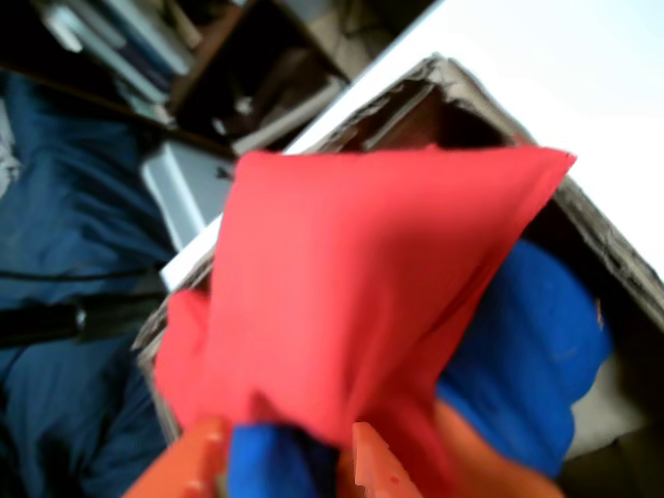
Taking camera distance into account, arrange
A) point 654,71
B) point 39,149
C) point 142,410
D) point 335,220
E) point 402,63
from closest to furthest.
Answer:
point 335,220 < point 654,71 < point 402,63 < point 142,410 < point 39,149

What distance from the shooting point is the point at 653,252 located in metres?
0.154

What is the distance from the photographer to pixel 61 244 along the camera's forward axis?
46.2 cm

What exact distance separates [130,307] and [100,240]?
0.964 ft

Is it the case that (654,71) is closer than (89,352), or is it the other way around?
(654,71)

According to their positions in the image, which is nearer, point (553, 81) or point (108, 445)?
point (553, 81)

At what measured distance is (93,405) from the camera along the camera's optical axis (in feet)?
1.142

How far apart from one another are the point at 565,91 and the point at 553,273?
0.361 feet

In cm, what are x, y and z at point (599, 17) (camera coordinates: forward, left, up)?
(15.6, -11.9, 10.5)

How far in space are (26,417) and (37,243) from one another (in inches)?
8.90

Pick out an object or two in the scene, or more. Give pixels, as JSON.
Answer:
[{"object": "red bag", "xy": [364, 281]}]

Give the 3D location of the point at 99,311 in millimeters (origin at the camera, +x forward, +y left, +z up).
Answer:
(219, 140, -35)

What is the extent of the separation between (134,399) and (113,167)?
1.216ft

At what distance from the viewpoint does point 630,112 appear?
15.4cm

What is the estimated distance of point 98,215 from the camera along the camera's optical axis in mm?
489

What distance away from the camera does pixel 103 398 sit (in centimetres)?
34.9

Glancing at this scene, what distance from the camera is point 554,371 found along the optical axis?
0.101m

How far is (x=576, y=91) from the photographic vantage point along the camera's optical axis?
0.162 m
